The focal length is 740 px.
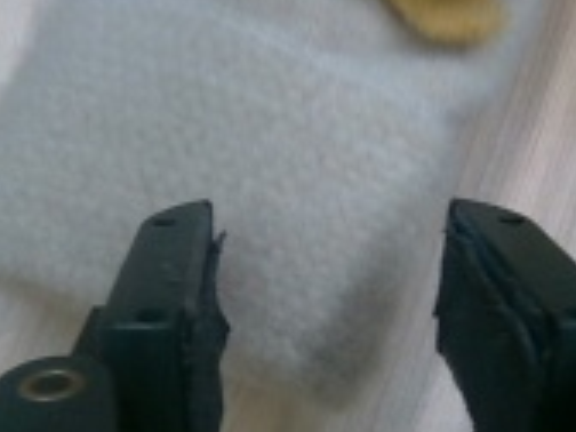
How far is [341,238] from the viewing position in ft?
0.422

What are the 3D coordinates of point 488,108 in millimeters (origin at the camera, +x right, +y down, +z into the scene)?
(43, -23, 164)

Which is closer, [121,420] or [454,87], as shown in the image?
[121,420]

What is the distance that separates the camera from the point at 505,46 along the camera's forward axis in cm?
16.2

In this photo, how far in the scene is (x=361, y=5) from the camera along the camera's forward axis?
0.479ft

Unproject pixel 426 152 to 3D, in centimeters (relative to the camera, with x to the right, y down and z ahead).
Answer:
(2.5, -1.1, 13.7)

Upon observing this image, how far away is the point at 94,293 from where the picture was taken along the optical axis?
12.4cm

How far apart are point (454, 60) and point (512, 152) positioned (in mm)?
25

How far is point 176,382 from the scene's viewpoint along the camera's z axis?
0.246 feet

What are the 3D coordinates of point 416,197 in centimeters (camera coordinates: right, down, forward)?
(2.3, -0.3, 13.4)

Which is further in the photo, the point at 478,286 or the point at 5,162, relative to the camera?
the point at 5,162

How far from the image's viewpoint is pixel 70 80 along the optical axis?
0.142 metres

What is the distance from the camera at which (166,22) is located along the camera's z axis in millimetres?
140

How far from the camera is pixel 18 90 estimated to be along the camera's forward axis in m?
0.151

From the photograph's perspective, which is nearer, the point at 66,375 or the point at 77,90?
the point at 66,375

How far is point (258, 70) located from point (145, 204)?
0.105ft

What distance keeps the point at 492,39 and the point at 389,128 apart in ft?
0.114

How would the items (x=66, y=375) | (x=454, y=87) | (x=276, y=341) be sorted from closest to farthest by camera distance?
(x=66, y=375)
(x=276, y=341)
(x=454, y=87)

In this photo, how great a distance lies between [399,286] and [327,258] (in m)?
0.020

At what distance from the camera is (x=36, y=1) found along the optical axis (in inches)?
6.41

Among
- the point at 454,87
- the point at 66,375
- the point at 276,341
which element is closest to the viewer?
the point at 66,375

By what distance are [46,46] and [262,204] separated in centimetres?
6.1

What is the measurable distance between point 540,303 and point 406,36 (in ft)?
0.271
